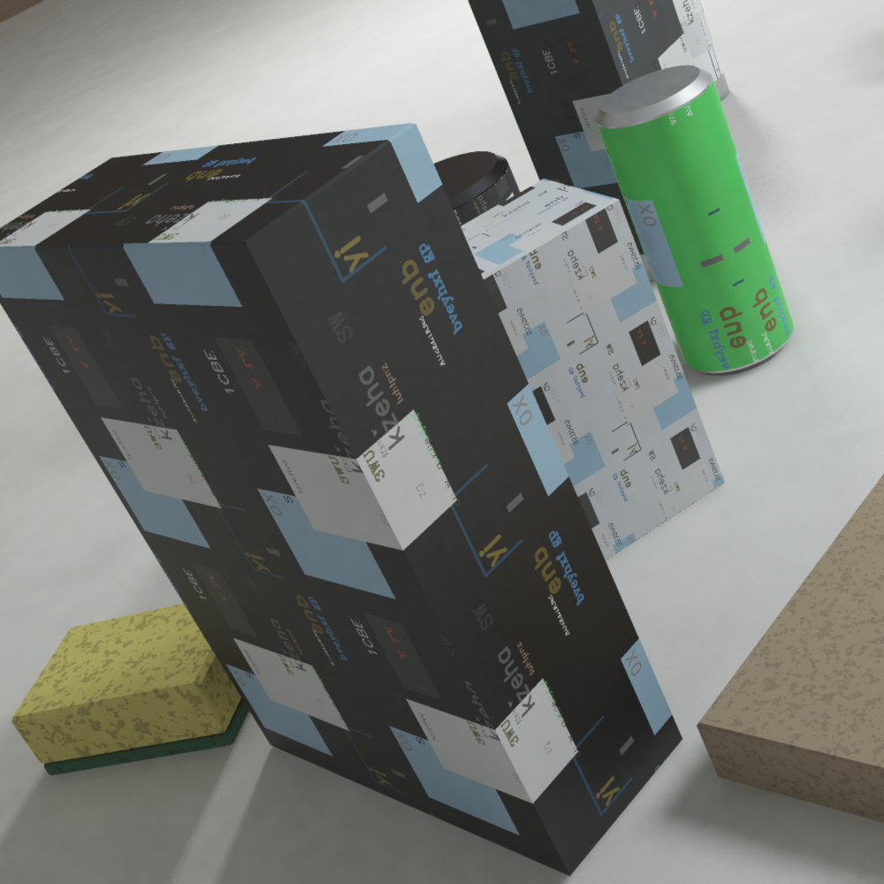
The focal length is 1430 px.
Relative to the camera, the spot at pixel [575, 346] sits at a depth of 54.0 centimeters.
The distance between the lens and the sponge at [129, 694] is 57.0 centimeters.
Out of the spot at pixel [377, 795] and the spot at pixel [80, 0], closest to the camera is the spot at pixel [377, 795].
